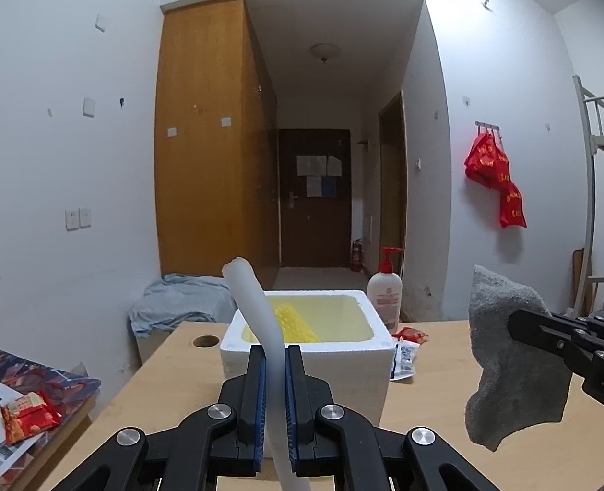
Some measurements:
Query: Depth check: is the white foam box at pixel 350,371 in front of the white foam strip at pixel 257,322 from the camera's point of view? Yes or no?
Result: No
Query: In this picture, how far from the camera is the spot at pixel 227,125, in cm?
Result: 169.7 centimetres
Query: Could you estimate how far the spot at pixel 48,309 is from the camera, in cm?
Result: 80.0 centimetres
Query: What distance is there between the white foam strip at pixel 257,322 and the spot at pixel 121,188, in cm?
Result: 160.0 centimetres
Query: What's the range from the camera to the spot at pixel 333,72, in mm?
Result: 3132 millimetres
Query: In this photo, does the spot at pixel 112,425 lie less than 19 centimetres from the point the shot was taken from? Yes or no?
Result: No
